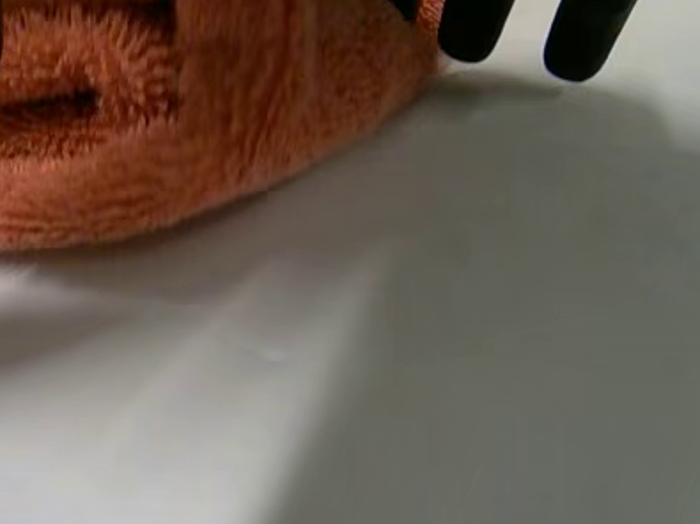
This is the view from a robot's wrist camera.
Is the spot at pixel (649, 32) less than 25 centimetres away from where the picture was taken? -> Yes.
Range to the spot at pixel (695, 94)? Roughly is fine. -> ~16 centimetres.
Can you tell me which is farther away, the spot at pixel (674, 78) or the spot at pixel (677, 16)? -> The spot at pixel (677, 16).
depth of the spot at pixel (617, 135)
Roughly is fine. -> ~15 centimetres.
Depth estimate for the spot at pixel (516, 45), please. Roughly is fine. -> ~19 centimetres.
